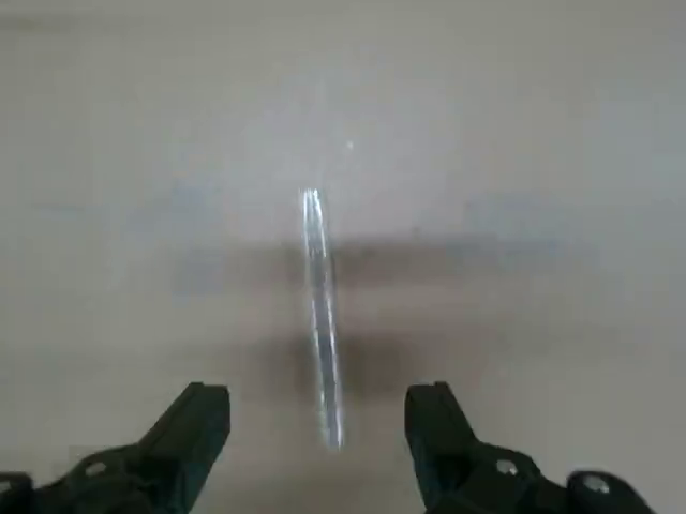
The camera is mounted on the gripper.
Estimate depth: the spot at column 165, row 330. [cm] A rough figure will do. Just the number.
28

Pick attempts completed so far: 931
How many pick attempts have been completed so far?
931 pick attempts have been completed so far.

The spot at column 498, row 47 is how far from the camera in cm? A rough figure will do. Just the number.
27

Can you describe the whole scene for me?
A clear, shiny rod or tube lies on a pale, slightly reflective surface. Two black gripper fingers reach in from the bottom corners, one on each side. Soft brownish reflections or shadows spread across the surface around the rod.

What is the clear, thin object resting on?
A pale, smooth surface

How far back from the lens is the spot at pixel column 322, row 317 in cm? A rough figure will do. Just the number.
28

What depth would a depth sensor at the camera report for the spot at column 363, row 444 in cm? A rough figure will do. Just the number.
29

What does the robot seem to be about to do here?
Pick up a clear, thin rod or tube

